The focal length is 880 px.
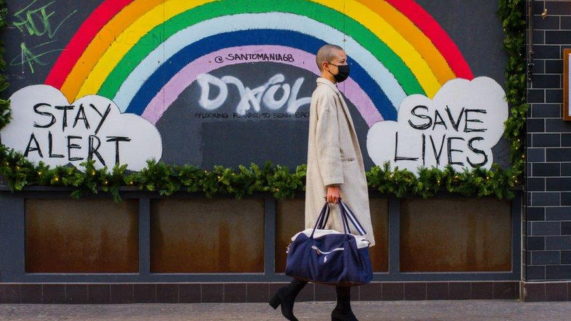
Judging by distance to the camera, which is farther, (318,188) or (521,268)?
(521,268)

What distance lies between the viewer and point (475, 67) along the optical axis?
788 centimetres

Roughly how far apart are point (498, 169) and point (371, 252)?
1355 mm

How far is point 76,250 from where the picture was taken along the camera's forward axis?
7.87 m

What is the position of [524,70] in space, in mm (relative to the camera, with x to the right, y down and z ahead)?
(2122, -802, 7782)

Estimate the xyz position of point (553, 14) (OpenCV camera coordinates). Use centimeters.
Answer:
(237, -130, 774)

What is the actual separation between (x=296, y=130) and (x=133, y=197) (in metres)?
1.57

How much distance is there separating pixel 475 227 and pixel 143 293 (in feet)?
10.0

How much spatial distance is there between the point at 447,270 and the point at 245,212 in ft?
6.28

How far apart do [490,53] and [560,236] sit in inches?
69.1

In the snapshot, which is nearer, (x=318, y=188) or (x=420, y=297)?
(x=318, y=188)

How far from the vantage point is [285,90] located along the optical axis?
7817mm

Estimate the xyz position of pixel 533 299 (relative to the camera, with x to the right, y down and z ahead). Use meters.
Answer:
(2.21, 1.24, 7.81)

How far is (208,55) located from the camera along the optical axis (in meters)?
7.79

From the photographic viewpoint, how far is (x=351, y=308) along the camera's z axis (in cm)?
741

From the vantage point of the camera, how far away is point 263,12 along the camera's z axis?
7786mm

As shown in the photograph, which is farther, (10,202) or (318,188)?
(10,202)

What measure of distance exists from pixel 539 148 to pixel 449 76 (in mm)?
1026

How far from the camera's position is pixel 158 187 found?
7.71m

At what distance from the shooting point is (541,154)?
25.5ft

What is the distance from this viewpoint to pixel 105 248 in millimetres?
7867
